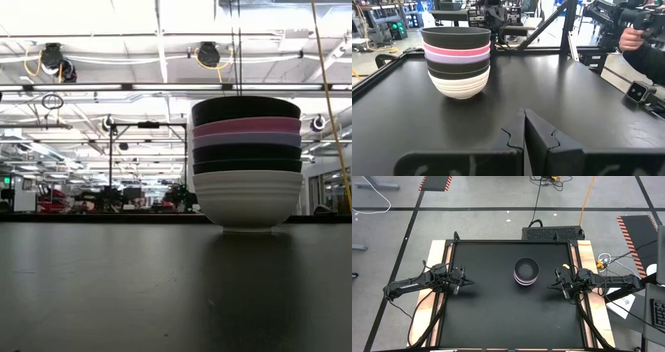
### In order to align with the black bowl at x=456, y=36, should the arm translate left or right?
left

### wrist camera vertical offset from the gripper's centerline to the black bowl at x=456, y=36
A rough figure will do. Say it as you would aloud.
up: two inches

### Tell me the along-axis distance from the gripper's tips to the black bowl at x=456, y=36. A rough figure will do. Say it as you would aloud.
nine inches

